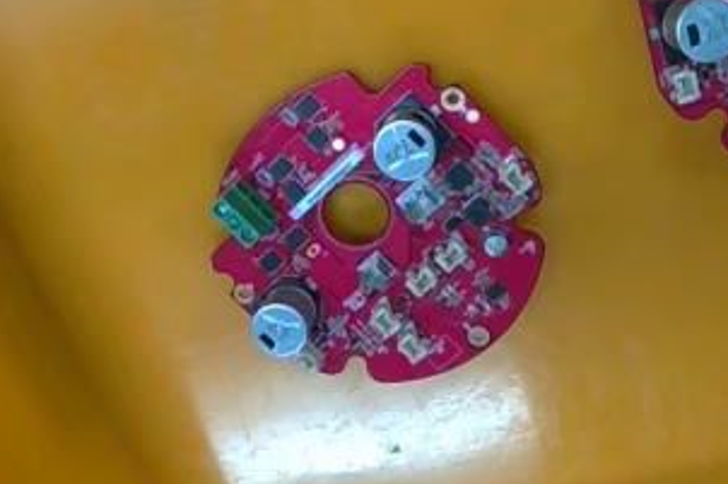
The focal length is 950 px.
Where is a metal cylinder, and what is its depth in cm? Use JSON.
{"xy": [288, 319], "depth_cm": 26.2}
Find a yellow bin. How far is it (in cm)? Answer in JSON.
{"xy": [34, 18], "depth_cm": 25.6}
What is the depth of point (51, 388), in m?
0.287
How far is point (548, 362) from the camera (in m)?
0.294
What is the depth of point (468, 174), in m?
0.257
